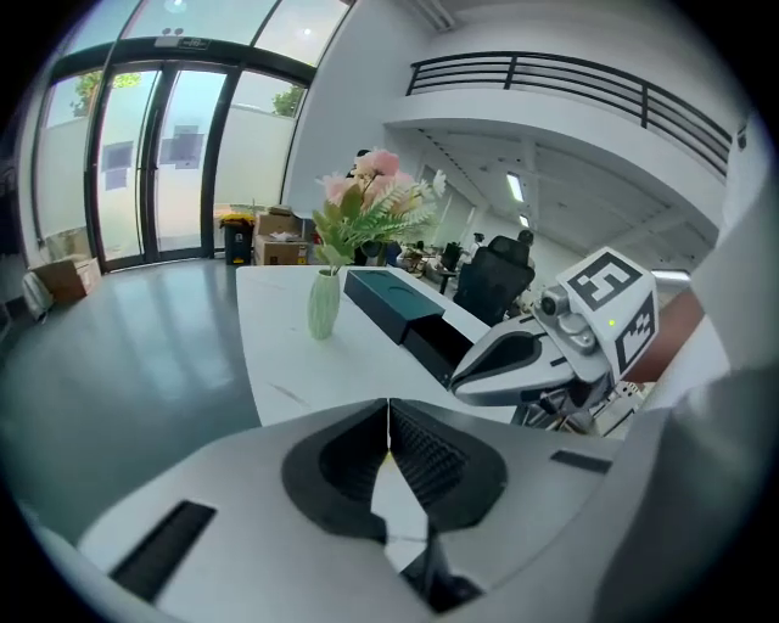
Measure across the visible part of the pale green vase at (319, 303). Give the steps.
Actual size ~ 5.3 cm
Edges: (308, 302), (339, 306)
Apparent size = sqrt((339 - 308)**2 + (306 - 302)**2) = 31 px
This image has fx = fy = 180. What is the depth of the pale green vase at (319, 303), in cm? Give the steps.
Distance from the camera = focal length * actual size / apparent size = 180 * 5.3 / 31 = 30.8 cm
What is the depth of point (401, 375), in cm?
31.9
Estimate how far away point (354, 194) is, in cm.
21.2
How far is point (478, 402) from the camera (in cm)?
14.2
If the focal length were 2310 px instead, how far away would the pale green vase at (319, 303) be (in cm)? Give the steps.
Distance from the camera = focal length * actual size / apparent size = 2310 * 5.3 / 31 = 394.9 cm
